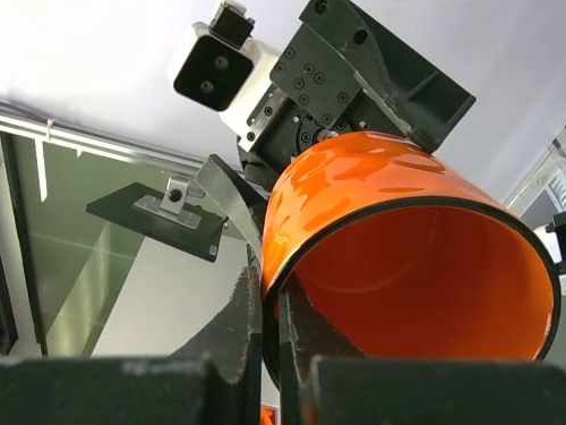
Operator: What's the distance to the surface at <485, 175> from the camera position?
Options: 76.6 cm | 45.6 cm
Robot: 76.6 cm
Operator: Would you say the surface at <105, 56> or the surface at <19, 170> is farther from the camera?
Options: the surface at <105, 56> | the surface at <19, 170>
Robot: the surface at <19, 170>
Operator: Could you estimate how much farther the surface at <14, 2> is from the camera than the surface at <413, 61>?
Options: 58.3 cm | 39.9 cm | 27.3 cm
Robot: 39.9 cm
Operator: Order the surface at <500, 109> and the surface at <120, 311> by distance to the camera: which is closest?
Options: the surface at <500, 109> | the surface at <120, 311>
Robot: the surface at <500, 109>
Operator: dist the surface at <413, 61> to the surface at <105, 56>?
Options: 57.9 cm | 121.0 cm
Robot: 57.9 cm
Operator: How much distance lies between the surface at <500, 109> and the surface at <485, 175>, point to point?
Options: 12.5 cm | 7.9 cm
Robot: 12.5 cm
